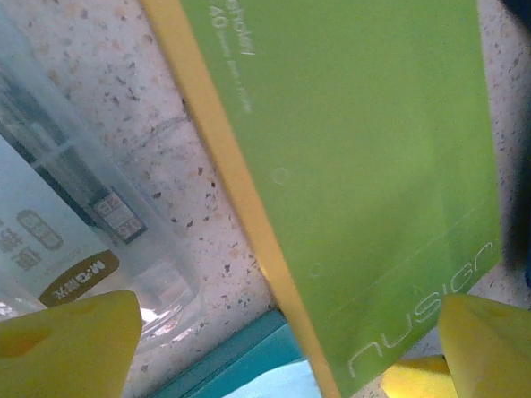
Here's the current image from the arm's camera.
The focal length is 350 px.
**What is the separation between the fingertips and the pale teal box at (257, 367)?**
62 millimeters.

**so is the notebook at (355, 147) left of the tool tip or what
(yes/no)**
No.

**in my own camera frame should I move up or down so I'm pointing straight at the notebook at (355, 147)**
Up.

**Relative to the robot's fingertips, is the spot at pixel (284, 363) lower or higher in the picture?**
Lower.

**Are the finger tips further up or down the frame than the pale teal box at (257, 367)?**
Up.

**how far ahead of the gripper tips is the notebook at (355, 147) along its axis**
80 millimeters.

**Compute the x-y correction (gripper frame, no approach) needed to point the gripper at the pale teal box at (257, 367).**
12 millimeters left, then 56 millimeters down.

